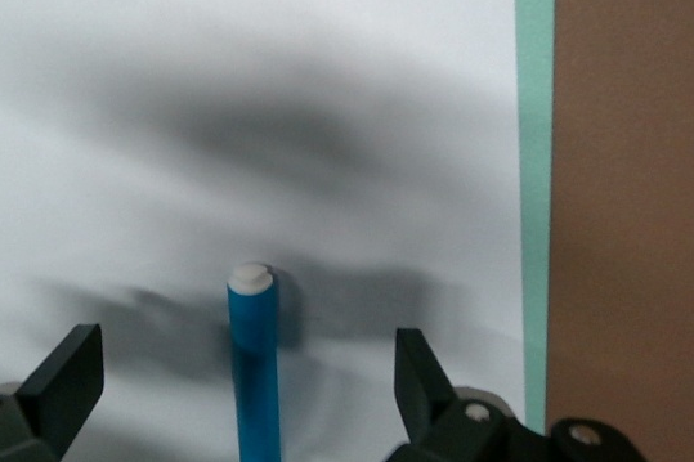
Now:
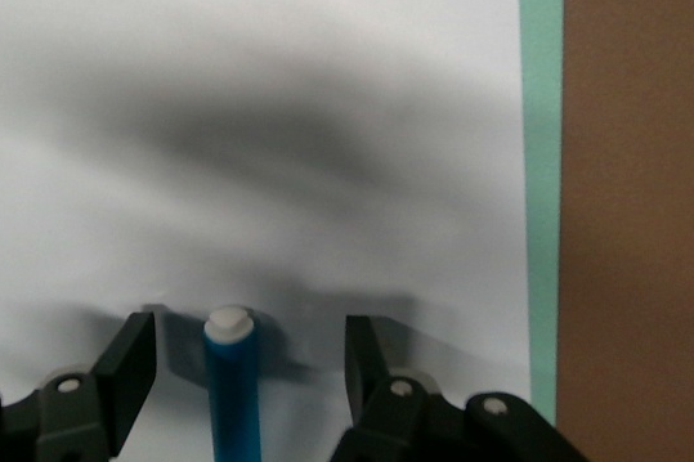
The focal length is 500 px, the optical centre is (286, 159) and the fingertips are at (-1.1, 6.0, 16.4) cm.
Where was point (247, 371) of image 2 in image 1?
[267, 322]
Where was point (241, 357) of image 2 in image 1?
[261, 308]
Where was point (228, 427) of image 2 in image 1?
[249, 379]
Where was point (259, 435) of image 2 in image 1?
[277, 387]
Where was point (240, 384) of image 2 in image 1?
[260, 335]
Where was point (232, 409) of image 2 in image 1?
[253, 361]
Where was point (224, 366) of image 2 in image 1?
[246, 317]
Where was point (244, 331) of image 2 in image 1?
[264, 284]
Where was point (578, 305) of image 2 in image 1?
[568, 289]
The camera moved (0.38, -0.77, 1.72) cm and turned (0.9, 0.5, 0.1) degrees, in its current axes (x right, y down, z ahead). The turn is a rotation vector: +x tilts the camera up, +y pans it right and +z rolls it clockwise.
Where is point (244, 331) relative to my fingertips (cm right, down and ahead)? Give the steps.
Match in image 1: (264, 284)
Lens distortion: small
Without the rotation = (264, 284) rotated by (-0.9, -0.5, -0.1) degrees = (260, 292)
Shift in y = 292 - 331 = -39 px
Pixels from centre = 292 - 159 = 133 px
Depth = (focal length · move down - pixels from centre · move ahead) / shift = (500 · (-0.77) - 133 · 1.72) / (-39) = (-385 - 228.76) / (-39) = -613.76 / (-39) = 15.7 cm
Right of the camera = (x - centre x) · depth / focal length = (244 - 286) · 15.7 / 500 = -1.3 cm
Down from the camera = (y - centre y) · depth / focal length = (331 - 159) · 15.7 / 500 = 5.4 cm
Offset = (right, down, depth) - fingertips = (-1.3, 5.4, 15.7) - (-1.1, 6.0, 16.4) = (-0.2, -0.6, -0.7) cm
Is that point where the fingertips would close? yes
